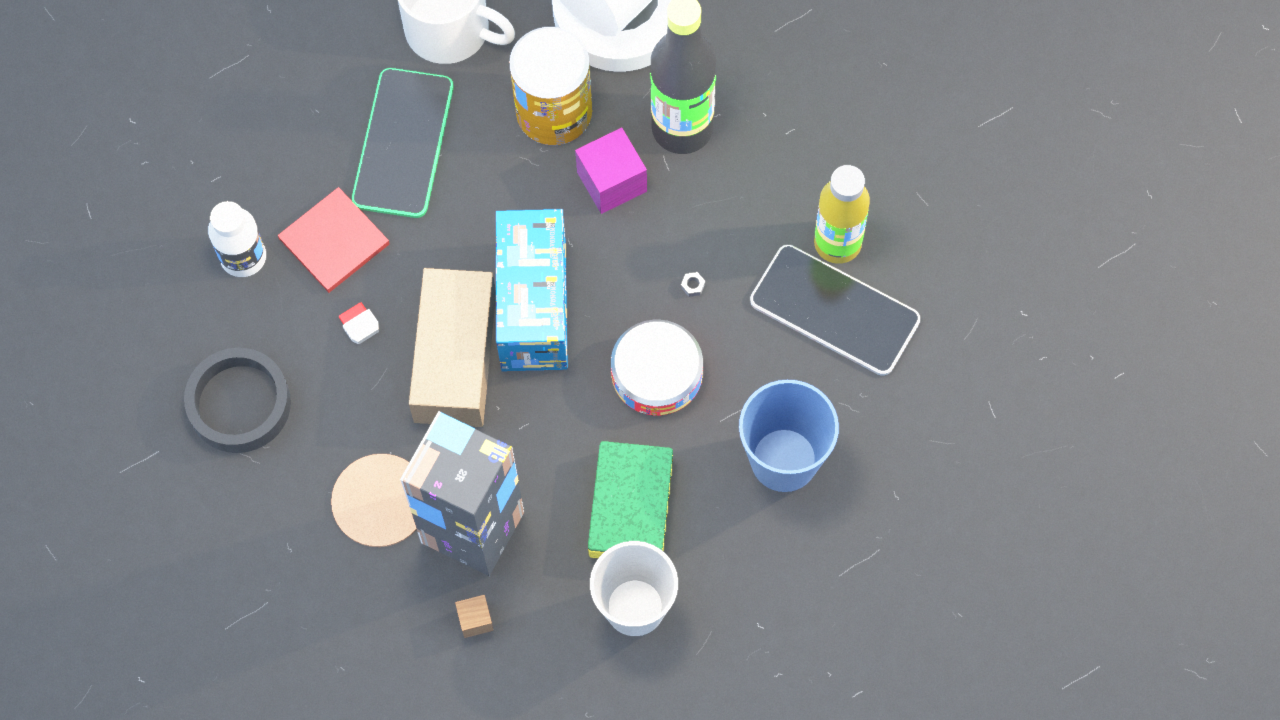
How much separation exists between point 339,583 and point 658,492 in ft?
0.98

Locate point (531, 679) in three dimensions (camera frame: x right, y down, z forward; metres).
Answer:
(-0.097, 0.285, 2.216)

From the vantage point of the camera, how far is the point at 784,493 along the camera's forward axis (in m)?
2.27

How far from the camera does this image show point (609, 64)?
7.911 feet

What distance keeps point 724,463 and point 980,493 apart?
0.24 meters

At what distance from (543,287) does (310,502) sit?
29.1 cm

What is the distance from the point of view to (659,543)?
7.311 ft

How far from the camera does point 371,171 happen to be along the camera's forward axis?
2384 mm

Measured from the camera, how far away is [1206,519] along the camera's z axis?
7.418 feet

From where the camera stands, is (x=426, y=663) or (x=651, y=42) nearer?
(x=426, y=663)

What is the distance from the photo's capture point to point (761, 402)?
222.7 centimetres

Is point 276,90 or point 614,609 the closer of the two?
point 614,609

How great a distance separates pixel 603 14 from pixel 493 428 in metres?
0.40

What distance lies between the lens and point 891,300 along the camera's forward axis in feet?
7.65

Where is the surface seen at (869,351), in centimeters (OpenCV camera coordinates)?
(21.4, -0.8, 231.3)

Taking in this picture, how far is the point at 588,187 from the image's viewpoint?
237.1 cm
